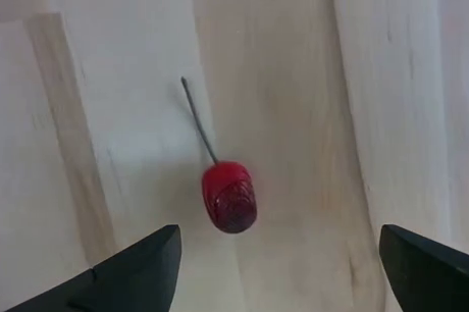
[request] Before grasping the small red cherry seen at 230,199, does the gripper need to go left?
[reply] yes
